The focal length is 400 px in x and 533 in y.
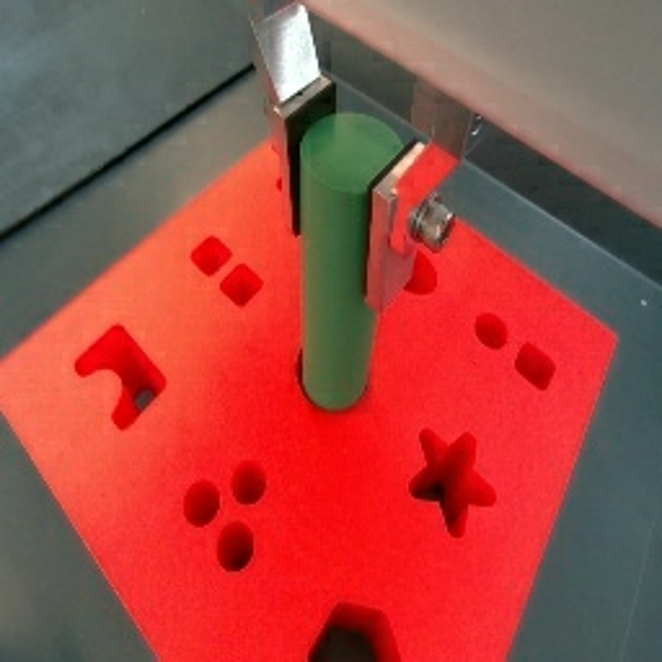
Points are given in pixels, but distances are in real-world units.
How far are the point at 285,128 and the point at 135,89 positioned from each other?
274 mm

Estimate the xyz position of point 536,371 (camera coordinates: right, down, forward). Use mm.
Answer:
(113, 16, 213)

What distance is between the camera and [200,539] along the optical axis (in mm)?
158

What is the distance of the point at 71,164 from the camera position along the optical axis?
30.2cm

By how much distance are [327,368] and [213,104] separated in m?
0.277

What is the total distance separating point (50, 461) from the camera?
167mm

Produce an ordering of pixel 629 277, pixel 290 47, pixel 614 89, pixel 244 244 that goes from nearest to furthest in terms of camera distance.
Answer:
pixel 614 89, pixel 290 47, pixel 244 244, pixel 629 277

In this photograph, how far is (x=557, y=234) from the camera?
1.048 ft

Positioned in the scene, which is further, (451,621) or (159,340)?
(159,340)

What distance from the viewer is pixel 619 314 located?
287 mm

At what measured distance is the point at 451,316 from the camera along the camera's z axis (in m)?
0.214

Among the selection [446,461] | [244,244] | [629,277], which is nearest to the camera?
[446,461]

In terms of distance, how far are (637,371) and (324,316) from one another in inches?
9.44

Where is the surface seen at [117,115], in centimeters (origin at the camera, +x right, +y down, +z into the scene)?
(-16.6, -13.1, 32.2)

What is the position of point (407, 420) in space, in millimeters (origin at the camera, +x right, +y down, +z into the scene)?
(39, 31, 186)

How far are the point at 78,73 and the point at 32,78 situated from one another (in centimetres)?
3.1

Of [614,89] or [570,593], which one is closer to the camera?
[614,89]

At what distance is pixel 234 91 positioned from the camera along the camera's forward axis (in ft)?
1.234

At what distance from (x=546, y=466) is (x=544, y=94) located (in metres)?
0.147

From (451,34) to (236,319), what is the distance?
151 millimetres

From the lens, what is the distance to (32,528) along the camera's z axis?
20.2 cm

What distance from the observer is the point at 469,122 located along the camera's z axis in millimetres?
99

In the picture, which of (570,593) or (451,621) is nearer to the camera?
(451,621)
